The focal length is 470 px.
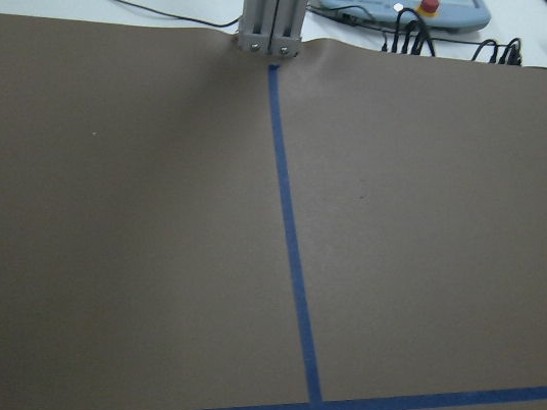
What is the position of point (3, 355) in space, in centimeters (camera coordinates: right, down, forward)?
(-18.4, 10.3, 32.4)

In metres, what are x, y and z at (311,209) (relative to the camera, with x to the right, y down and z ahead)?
(0.035, 0.004, 0.430)

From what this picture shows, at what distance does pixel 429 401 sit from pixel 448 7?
656 millimetres

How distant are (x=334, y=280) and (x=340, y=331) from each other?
44 mm

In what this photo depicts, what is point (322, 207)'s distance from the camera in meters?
0.433

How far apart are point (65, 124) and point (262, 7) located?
0.222 meters

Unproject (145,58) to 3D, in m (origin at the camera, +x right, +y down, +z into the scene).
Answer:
(-0.131, -0.150, 0.496)

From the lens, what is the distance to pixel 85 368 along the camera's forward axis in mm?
328

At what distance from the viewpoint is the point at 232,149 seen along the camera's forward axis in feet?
1.481

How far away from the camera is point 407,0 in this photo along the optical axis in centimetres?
77.5

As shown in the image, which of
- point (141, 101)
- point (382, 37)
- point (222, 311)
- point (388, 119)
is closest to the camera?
point (222, 311)

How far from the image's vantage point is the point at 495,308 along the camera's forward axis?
407mm

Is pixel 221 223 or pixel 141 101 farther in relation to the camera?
pixel 141 101

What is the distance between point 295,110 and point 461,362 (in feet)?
0.935

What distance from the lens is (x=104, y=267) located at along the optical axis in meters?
0.369

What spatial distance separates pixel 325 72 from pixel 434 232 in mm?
216

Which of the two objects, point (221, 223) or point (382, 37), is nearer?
point (221, 223)

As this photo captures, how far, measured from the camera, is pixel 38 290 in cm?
35.1

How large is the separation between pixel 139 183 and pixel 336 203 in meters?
0.177

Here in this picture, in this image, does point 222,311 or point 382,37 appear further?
point 382,37

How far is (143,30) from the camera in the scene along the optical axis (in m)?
0.517

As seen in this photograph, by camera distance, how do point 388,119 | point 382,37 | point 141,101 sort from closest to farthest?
1. point 141,101
2. point 388,119
3. point 382,37

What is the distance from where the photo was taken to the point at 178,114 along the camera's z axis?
0.463 metres
